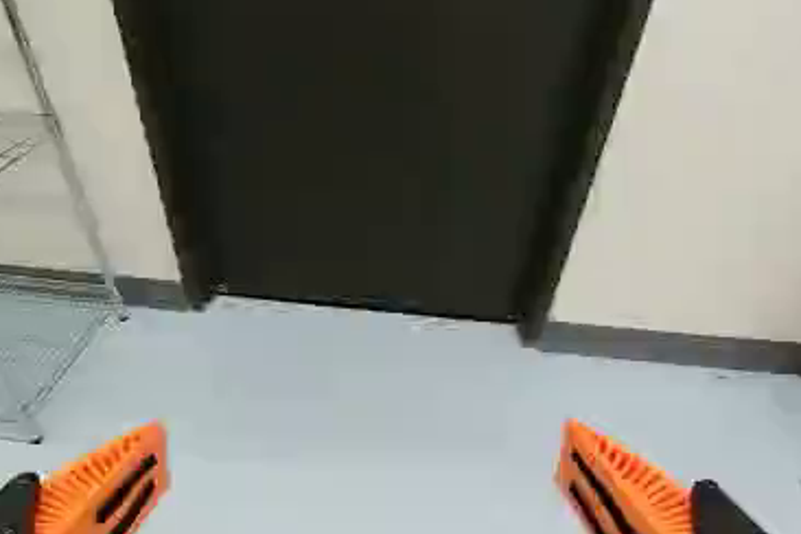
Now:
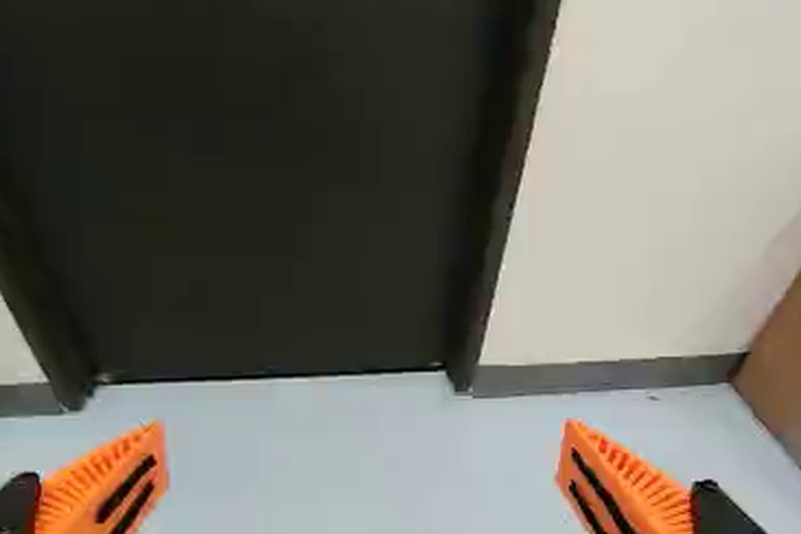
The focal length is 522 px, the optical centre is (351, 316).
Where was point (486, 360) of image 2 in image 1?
[557, 319]
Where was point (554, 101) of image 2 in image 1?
[646, 71]
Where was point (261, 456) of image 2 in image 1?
[345, 367]
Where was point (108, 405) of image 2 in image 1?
[222, 312]
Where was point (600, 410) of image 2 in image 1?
[664, 383]
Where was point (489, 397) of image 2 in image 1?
[558, 356]
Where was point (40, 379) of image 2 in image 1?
[177, 280]
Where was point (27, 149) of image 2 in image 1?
[202, 84]
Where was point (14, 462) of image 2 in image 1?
[150, 341]
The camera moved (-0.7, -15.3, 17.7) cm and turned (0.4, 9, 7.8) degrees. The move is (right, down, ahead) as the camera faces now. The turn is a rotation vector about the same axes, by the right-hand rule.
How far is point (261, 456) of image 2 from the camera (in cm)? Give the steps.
In image 1: (345, 367)
Lens distortion: small
Corrected for the turn = (345, 367) rotated by (-0.4, -9, -7.8) degrees = (270, 377)
Shift in y = 377 - 456 = -79 px
Pixels from centre = 377 - 316 = 61 px
Depth = (focal length × move down - pixels from centre × move ahead) / shift = (522 × (-15.3) - 61 × 17.7) / (-79) = (-7986.6 - 1079.7) / (-79) = -9066.3 / (-79) = 114.8 cm
